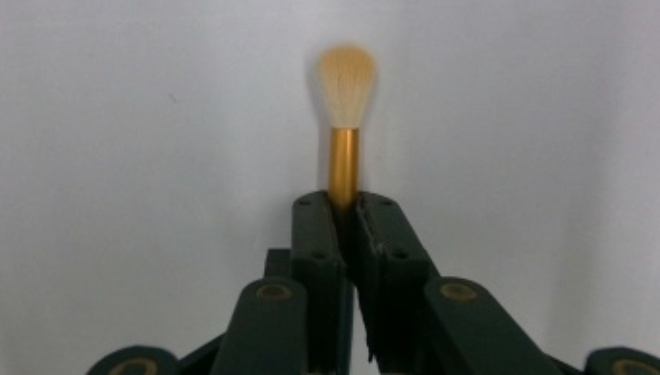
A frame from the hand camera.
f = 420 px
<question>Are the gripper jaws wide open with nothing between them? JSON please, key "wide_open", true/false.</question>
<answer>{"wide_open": false}</answer>
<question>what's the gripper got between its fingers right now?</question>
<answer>a makeup brush</answer>
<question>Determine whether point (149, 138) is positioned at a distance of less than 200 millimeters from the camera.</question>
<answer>yes</answer>
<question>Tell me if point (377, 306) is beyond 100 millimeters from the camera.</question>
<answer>no</answer>
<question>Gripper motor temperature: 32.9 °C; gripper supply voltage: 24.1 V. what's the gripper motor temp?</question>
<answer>32.9 °C</answer>
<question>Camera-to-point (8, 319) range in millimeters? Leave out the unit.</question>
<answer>109</answer>
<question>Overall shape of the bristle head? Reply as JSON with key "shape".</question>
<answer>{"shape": "rounded teardrop"}</answer>
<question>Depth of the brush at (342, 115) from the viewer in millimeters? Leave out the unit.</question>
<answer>95</answer>
